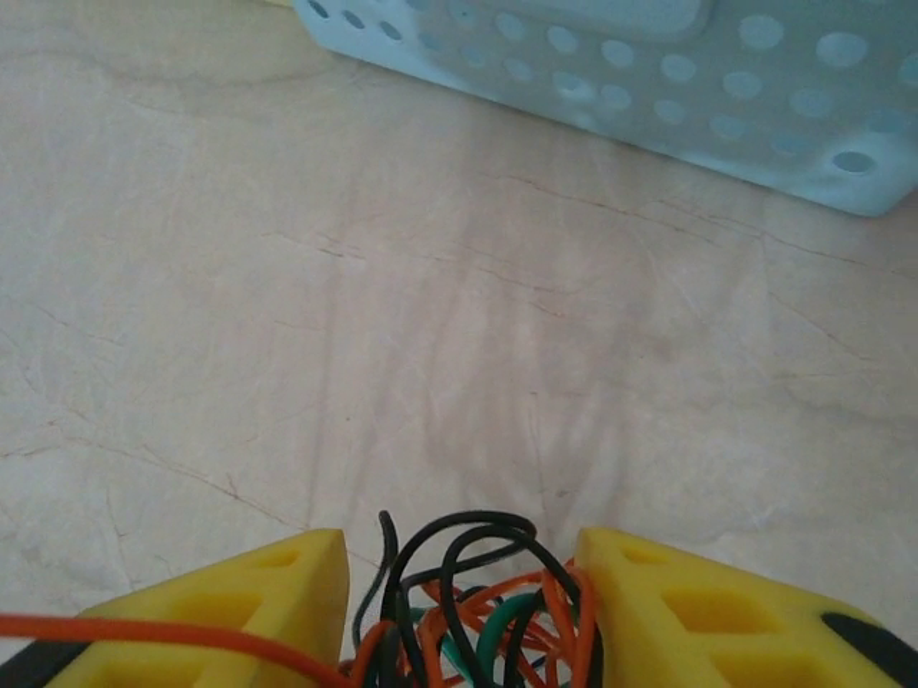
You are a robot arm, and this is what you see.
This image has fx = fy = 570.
- Whether the light blue basket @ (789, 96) is to the gripper's right. Write 1 for yes and 0 for no.
- 1
- How much reach is still needed along the approach axis to get level with the light blue basket? I need it in cm.
- About 6.4 cm.
